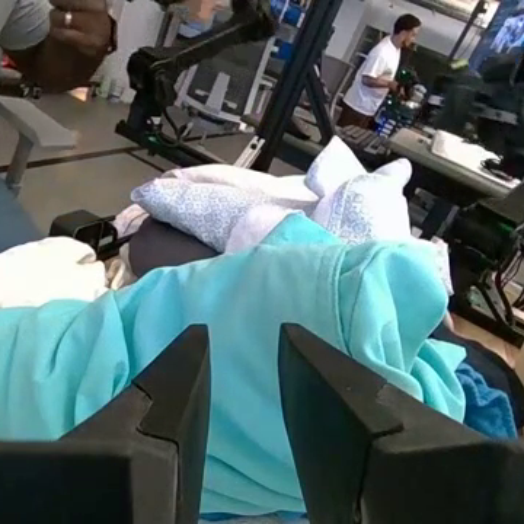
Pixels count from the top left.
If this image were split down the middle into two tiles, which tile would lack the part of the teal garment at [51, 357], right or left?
Right

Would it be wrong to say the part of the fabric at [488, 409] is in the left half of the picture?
Yes

